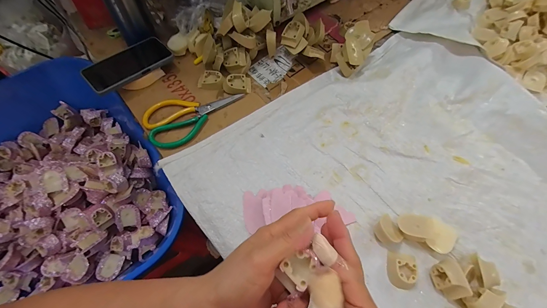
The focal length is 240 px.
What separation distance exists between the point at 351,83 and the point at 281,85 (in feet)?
0.475

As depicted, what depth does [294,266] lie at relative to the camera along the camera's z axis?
219 mm

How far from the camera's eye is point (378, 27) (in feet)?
1.919

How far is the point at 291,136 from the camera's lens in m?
0.460

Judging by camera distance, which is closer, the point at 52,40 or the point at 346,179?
the point at 346,179

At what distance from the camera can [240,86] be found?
49.4 cm

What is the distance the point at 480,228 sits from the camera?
0.390 meters

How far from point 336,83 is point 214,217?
35.8cm

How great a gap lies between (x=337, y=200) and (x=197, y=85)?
35.8 centimetres

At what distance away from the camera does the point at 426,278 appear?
35.9cm

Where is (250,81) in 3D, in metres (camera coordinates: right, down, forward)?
(-0.048, -0.152, 0.509)

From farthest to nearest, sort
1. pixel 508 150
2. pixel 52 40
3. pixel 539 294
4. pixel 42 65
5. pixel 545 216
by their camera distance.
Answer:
pixel 52 40, pixel 42 65, pixel 508 150, pixel 545 216, pixel 539 294

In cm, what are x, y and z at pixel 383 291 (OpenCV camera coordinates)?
(15.9, 19.9, 35.0)

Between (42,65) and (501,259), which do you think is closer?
(501,259)

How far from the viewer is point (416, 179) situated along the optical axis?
420 mm

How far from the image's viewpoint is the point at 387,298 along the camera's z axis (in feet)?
1.135

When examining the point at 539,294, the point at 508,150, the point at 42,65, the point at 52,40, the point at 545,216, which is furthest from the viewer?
the point at 52,40

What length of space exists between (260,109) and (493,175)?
43.6 cm

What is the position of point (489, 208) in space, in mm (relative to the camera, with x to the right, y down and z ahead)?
(359, 90, 401)

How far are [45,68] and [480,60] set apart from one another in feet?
3.317

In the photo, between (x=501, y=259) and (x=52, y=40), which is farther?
(x=52, y=40)

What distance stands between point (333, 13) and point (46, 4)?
4.013ft

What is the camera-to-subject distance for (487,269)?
1.082 feet
